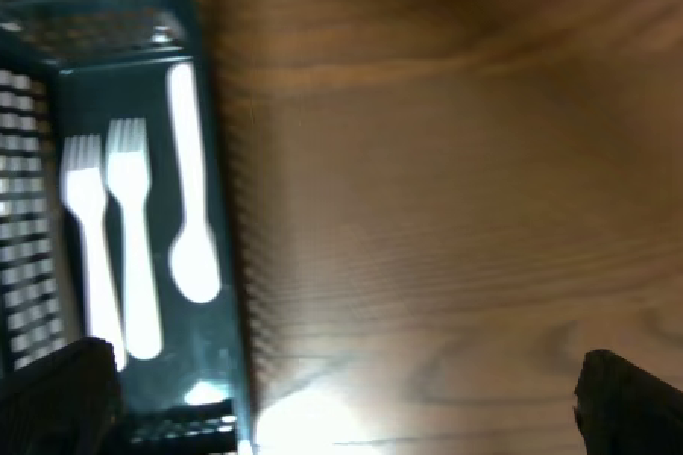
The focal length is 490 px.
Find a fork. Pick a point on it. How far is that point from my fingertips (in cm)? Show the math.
Where the fingertips would meet: pixel (342, 383), depth ≈ 9.5 cm
Fork: pixel (126, 173), depth ≈ 32.1 cm
Forward = object depth − fingertip depth = 32.1 − 9.5 = 22.6 cm
Right of the fingertips ≈ -14.1 cm
Down from the fingertips ≈ -5.4 cm
Distance = √(forward² + right² + down²) = √(22.6² + (-14.1)² + (-5.4)²) = 27.2 cm
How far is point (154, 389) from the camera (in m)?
0.335
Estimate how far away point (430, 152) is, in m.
0.339
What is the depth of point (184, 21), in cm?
24.5
